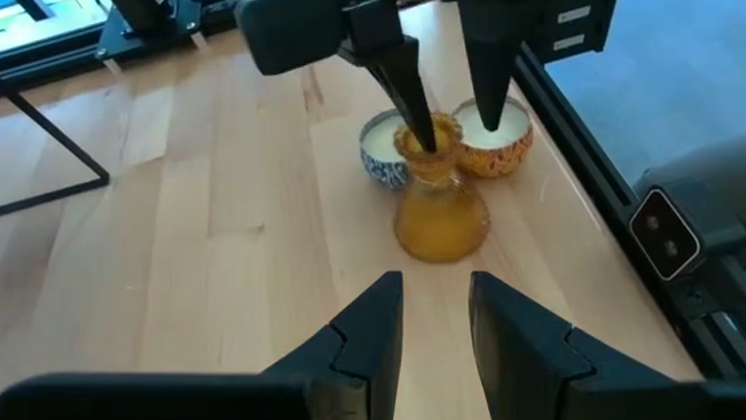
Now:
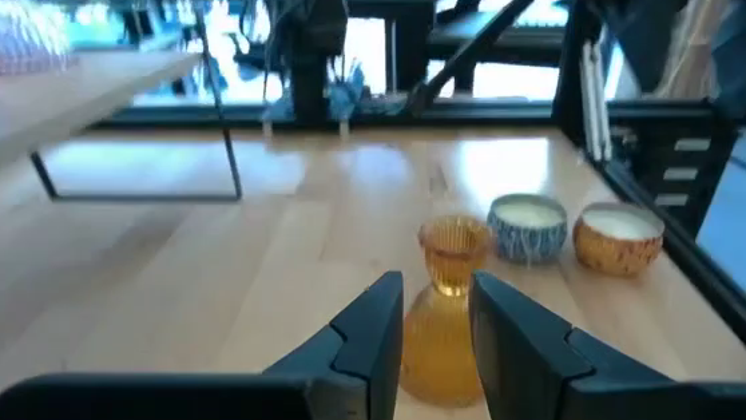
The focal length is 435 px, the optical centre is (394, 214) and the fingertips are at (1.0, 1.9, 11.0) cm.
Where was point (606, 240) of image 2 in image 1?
[475, 152]
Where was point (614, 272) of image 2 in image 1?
[490, 175]
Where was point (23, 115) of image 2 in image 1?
out of view
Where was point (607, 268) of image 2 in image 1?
[483, 174]
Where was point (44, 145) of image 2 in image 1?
out of view
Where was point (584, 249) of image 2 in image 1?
[460, 159]
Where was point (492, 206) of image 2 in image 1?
[362, 138]
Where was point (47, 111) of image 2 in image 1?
out of view
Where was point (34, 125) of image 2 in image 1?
out of view
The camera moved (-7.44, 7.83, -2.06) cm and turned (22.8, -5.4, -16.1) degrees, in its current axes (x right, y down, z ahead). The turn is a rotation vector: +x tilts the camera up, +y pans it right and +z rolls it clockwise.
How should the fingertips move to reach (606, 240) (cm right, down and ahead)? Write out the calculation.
Match in image 1: (475, 152)
Lens distortion: small
With the camera's turn undone = (475, 152) rotated by (-22.8, 5.4, 16.1) degrees = (512, 359)
Shift in y = 359 − 240 = 119 px
Pixels from centre = 359 − 214 = 145 px
Depth = (focal length × move down − pixels from centre × move ahead) ÷ shift = (435 × 7.83 − 145 × (-2.06)) ÷ 119 = (3406.05 − (-298.7)) ÷ 119 = 3704.75 ÷ 119 = 31.1 cm
Right of the camera = (x − centre x) × depth ÷ focal length = (606 − 394) × 31.1 ÷ 435 = 15.2 cm
Down from the camera = (y − centre y) × depth ÷ focal length = (240 − 214) × 31.1 ÷ 435 = 1.9 cm
Offset = (right, down, depth) − fingertips = (15.2, 1.9, 31.1) − (1.0, 1.9, 11.0) = (14.2, 0.0, 20.1) cm
Between the fingers? no
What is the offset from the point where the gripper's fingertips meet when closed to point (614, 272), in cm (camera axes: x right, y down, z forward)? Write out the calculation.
Match in image 1: (490, 175)
Lens distortion: small
With the camera's turn undone = (490, 175) rotated by (-22.8, 5.4, 16.1) degrees = (523, 390)
Shift in y = 390 − 272 = 118 px
Pixels from centre = 390 − 214 = 176 px
Depth = (focal length × move down − pixels from centre × move ahead) ÷ shift = (435 × 7.83 − 176 × (-2.06)) ÷ 118 = (3406.05 − (-362.56)) ÷ 118 = 3768.61 ÷ 118 = 31.9 cm
Right of the camera ≈ 16.3 cm
Down from the camera ≈ 4.3 cm
Offset = (right, down, depth) − fingertips = (16.3, 4.3, 31.9) − (1.0, 1.9, 11.0) = (15.3, 2.4, 20.9) cm
Between the fingers? no
